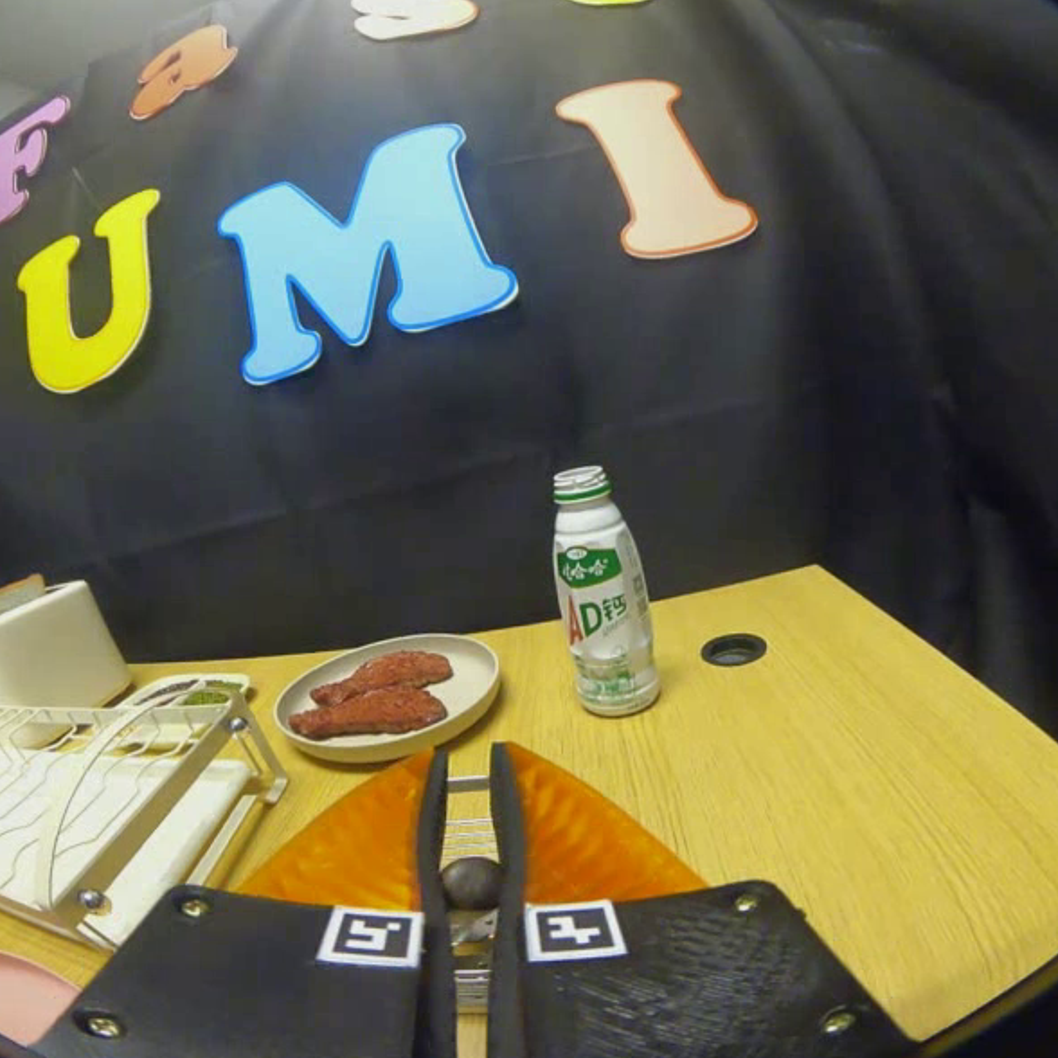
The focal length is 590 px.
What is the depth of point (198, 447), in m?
0.690
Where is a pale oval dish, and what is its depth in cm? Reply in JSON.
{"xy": [459, 679], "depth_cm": 51.5}
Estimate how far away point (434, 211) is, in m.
0.600
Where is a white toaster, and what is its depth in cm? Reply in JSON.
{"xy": [31, 648], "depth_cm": 49.6}
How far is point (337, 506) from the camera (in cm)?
67.9
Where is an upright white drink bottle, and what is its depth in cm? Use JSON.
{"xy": [609, 594], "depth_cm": 38.3}
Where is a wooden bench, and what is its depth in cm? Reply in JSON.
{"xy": [893, 783], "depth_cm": 22.9}
